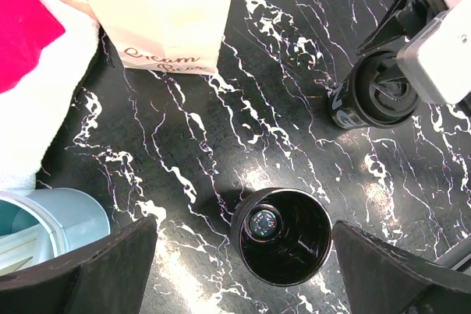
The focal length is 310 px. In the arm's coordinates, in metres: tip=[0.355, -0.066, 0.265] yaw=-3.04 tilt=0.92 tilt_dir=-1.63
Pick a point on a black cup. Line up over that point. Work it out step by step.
Black cup: pixel (281, 227)
Where the gripper would land: (208, 208)
Error right in the image: about 0.084 m
Error up in the image: about -0.021 m
Image right, in the arm's axes = (cos(yaw), sin(yaw)) = (cos(-3.04), sin(-3.04)) = (-0.995, -0.101)
Image up, in the arm's axes = (-sin(yaw), cos(yaw)) = (0.101, -0.995)
Move = error right * image right + error up * image up = 0.084 * (-0.995, -0.101) + (-0.021) * (0.101, -0.995) = (-0.086, 0.012) m
New position = tip + move = (0.355, -0.066) + (-0.086, 0.012) = (0.269, -0.054) m
Distance to move = sqrt((-0.086)^2 + 0.012^2) = 0.087 m
Already lined up (within 0.02 m)? 0.087 >= 0.02, so no
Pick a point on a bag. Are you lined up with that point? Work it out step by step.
Bag: pixel (167, 34)
Where the gripper would land: (208, 208)
Error right in the image: about -0.049 m
Error up in the image: about 0.165 m
Image right, in the arm's axes = (cos(yaw), sin(yaw)) = (cos(-3.04), sin(-3.04)) = (-0.995, -0.101)
Image up, in the arm's axes = (-sin(yaw), cos(yaw)) = (0.101, -0.995)
Move = error right * image right + error up * image up = -0.049 * (-0.995, -0.101) + 0.165 * (0.101, -0.995) = (0.065, -0.159) m
New position = tip + move = (0.355, -0.066) + (0.065, -0.159) = (0.420, -0.225) m
Distance to move = sqrt(0.065^2 + (-0.159)^2) = 0.172 m
Lined up (within 0.02 m)? 0.172 >= 0.02, so no
